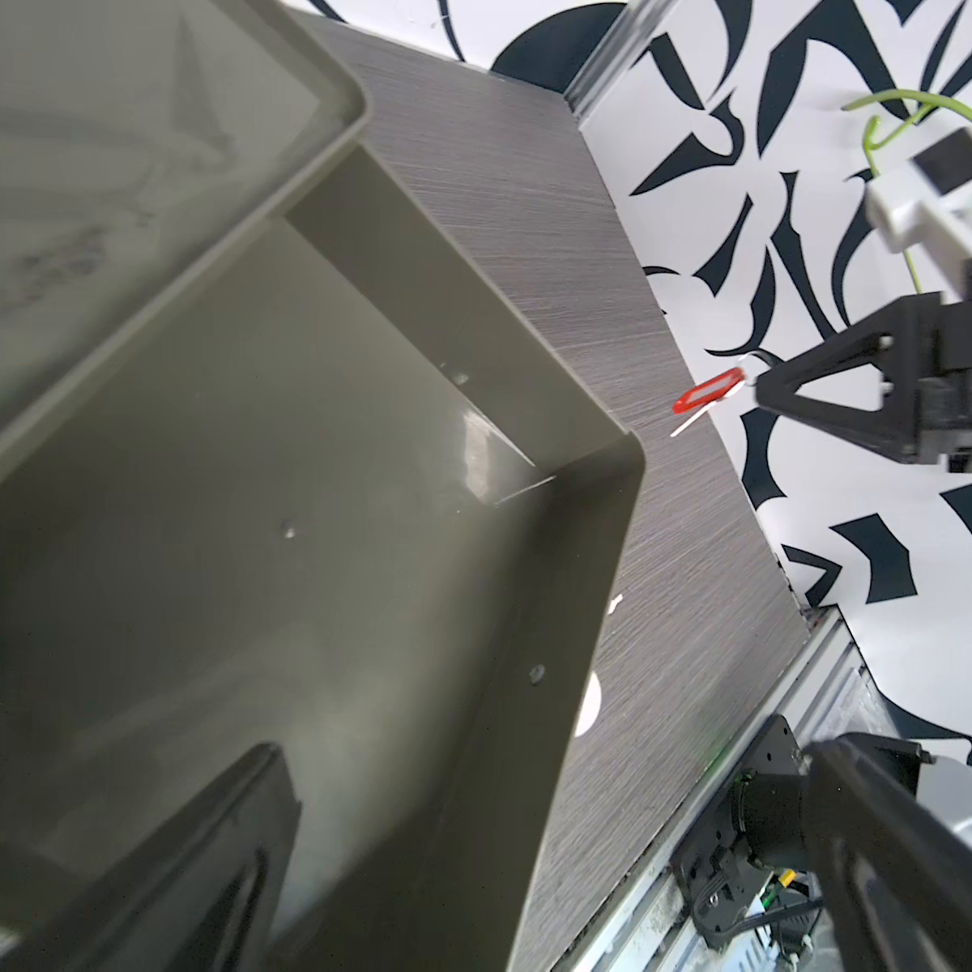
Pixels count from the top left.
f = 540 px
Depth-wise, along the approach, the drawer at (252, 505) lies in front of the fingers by 90 mm.
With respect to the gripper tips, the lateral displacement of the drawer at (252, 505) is 94 mm to the left.
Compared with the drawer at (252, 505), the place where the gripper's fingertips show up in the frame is lower.
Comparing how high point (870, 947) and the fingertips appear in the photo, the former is lower.
